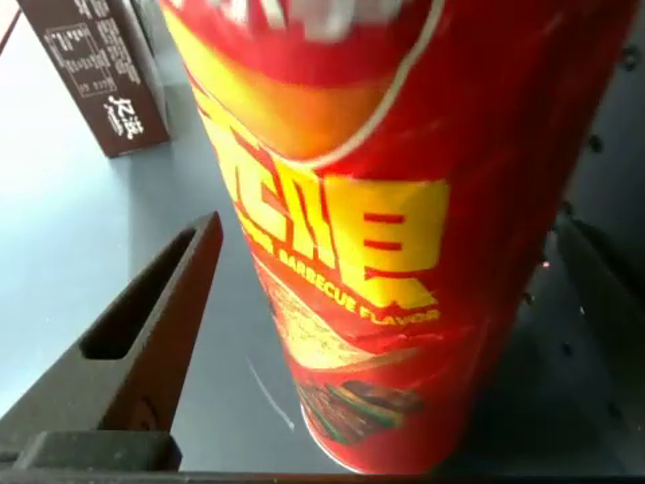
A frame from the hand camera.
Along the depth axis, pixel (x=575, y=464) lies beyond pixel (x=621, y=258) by 0.064 m.
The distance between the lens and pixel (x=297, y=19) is 0.050 m.
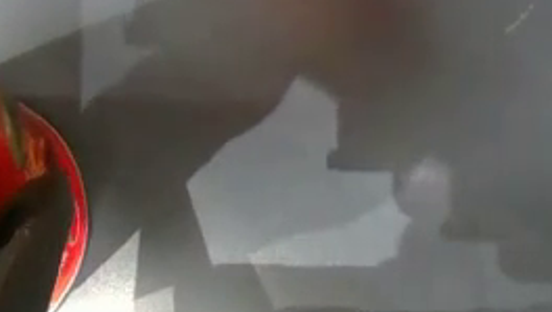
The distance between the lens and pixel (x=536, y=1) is 0.210 m.
